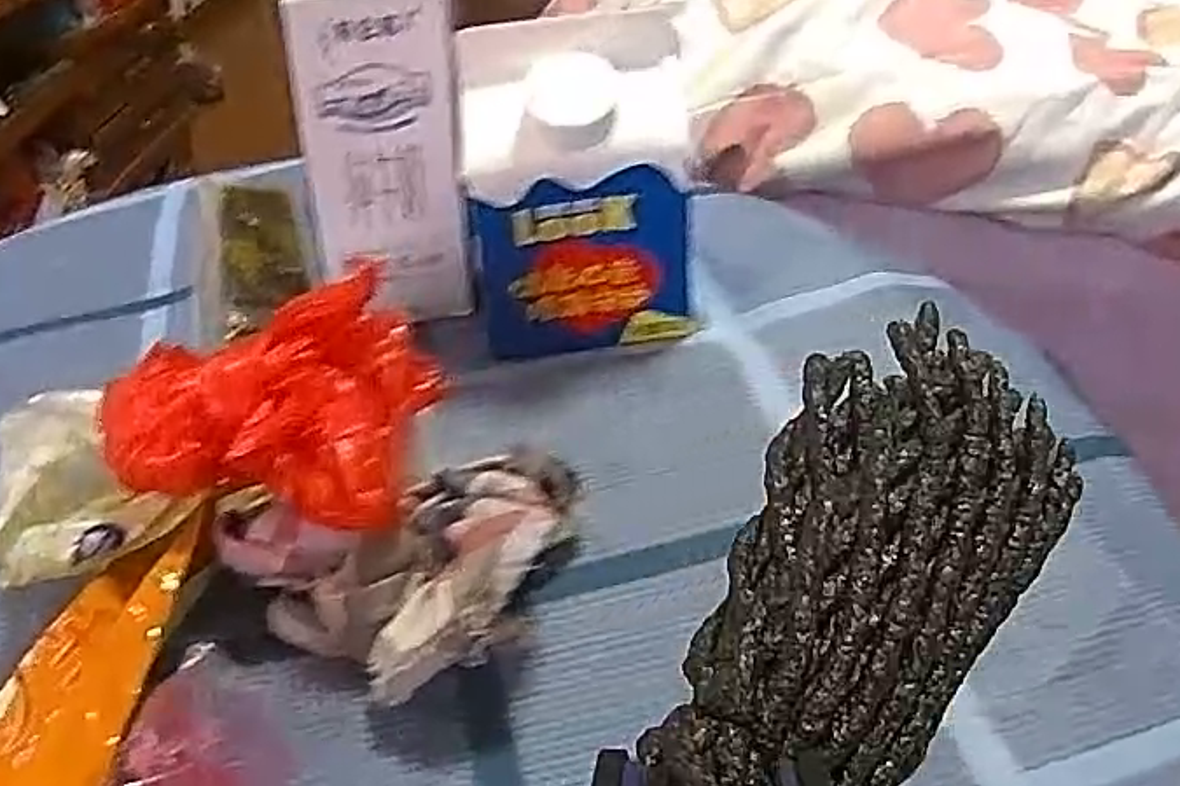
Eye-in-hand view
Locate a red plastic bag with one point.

x=275, y=421

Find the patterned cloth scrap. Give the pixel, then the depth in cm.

x=441, y=579, 24.0 cm

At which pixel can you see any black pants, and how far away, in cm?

I'd need a view that shows the black pants, and this one doesn't.

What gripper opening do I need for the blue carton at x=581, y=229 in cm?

6.8 cm

